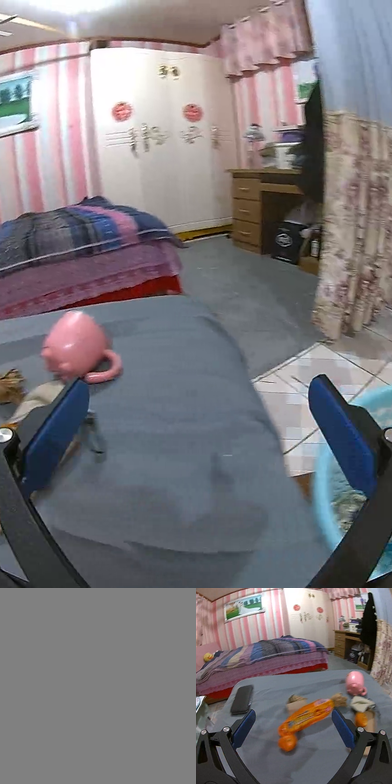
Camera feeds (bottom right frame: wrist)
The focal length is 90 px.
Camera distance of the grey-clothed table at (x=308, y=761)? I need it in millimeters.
About 150mm.
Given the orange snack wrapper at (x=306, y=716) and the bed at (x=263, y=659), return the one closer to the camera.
The orange snack wrapper.
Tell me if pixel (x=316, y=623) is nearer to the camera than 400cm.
Yes.
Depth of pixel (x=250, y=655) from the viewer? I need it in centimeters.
About 99.7cm.
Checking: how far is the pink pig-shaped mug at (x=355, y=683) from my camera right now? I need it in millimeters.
About 269mm.
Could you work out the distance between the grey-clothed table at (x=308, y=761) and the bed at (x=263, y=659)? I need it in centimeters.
About 104.8cm.
